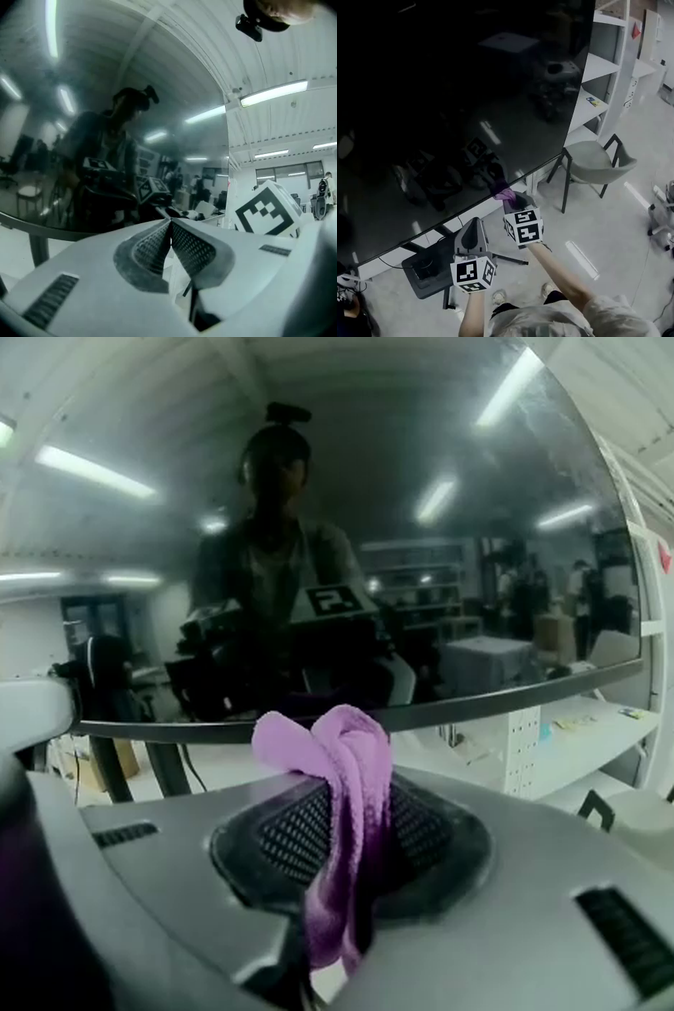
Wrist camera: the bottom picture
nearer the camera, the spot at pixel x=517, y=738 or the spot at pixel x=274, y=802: The spot at pixel x=274, y=802.
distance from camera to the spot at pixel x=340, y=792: 3.3in.
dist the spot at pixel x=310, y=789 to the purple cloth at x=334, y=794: 0.4in.
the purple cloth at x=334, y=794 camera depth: 3.4in.
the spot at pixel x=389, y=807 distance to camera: 3.4in.
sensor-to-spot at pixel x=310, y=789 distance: 3.3in.
